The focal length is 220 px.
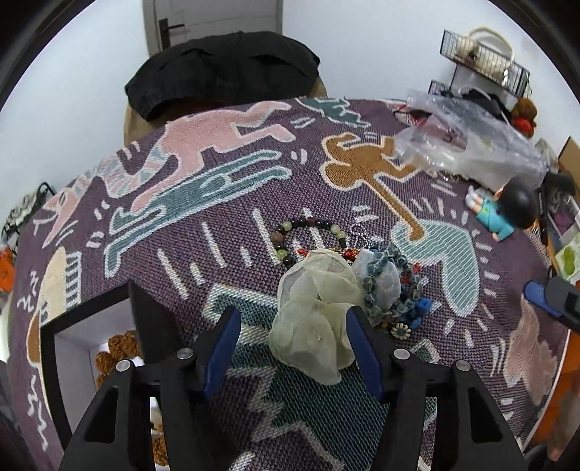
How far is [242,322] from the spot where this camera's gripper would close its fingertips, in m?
0.040

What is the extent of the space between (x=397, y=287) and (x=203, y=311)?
0.440 feet

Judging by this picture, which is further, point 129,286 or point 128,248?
point 128,248

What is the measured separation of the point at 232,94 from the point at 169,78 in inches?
6.22

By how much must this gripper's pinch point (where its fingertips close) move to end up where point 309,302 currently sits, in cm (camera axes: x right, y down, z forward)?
(1.1, -0.4, 0.4)

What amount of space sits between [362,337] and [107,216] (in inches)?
11.45

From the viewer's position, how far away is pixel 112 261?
169mm

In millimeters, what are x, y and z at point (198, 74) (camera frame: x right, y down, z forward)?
(-206, -389, 339)

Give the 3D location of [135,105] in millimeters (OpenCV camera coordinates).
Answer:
(-330, -309, 307)

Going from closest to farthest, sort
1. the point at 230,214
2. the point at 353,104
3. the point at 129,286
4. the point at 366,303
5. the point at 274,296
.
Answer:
the point at 129,286 < the point at 366,303 < the point at 274,296 < the point at 230,214 < the point at 353,104

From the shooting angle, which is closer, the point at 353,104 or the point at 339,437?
the point at 339,437

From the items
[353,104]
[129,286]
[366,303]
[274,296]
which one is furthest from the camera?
[353,104]

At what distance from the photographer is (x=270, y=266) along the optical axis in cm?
17.2

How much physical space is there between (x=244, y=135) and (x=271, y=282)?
0.747 feet

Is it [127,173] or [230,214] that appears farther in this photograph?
[127,173]

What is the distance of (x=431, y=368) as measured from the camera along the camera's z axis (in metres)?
0.065

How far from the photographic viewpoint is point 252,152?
0.849 feet

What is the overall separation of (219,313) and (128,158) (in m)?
0.279

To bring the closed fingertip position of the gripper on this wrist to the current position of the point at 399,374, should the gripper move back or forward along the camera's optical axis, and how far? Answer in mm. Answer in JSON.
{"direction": "back", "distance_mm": 65}

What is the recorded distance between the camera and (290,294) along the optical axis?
139 millimetres

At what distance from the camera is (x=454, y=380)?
0.054 m

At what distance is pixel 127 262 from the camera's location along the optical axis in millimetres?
169

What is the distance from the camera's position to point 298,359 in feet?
0.407

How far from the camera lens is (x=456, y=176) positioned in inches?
10.12

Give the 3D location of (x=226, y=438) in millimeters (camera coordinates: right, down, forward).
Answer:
(-42, 119, 100)

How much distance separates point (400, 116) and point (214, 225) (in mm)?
420

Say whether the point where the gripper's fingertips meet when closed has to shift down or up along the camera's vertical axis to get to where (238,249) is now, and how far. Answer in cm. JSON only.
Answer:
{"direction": "up", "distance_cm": 3.7}
